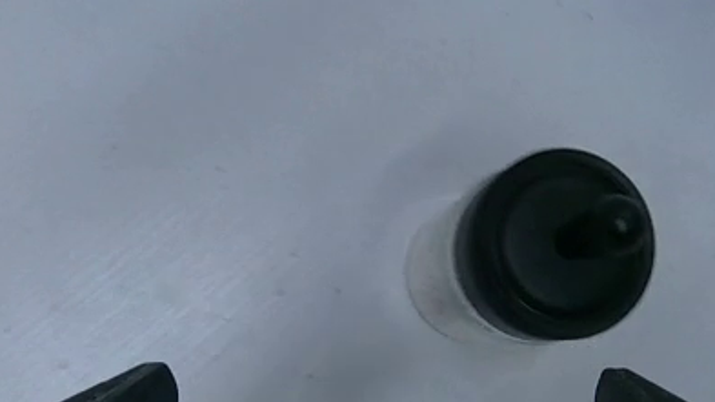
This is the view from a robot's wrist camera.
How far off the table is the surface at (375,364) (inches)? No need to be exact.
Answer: About 0 inches.
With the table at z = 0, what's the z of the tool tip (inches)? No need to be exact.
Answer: About 7 inches.
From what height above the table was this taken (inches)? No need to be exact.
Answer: About 12 inches.
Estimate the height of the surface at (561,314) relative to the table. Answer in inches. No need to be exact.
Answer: About 4 inches.
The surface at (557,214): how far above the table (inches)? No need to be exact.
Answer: About 4 inches.
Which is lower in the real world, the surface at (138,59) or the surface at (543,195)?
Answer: The surface at (138,59).
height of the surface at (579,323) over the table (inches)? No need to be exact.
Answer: About 4 inches.
